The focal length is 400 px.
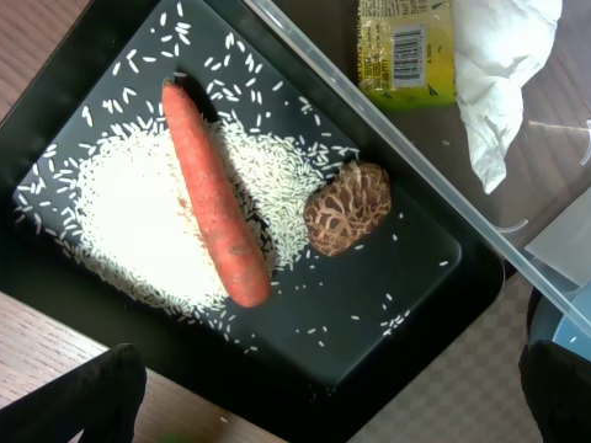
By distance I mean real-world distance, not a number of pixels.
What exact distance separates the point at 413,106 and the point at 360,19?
0.06 m

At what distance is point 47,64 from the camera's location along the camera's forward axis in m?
0.18

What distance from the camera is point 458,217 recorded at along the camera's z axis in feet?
0.83

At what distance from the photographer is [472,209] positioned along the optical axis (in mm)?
167

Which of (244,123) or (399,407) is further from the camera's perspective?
(399,407)

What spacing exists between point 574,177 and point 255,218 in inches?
8.98

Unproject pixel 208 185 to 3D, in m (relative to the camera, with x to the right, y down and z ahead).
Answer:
(-0.047, -0.020, 0.226)

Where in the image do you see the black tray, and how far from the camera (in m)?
[431,283], 0.286 m

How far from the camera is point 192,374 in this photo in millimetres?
262

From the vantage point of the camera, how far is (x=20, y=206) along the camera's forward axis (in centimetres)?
24.3

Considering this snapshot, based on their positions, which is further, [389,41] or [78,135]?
[78,135]

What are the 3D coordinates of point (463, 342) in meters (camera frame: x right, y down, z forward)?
(0.134, 0.097, 0.306)

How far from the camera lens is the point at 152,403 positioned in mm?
301

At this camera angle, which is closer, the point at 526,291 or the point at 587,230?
the point at 587,230

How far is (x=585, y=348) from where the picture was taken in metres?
0.32

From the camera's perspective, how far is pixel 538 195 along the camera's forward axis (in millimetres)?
272

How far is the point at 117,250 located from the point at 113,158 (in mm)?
58

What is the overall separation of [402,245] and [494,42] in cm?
13.7

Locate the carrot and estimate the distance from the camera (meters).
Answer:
(214, 196), 0.227 meters

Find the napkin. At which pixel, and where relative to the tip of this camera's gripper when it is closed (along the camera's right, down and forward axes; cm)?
(498, 62), offset (10.7, -12.5, 12.1)
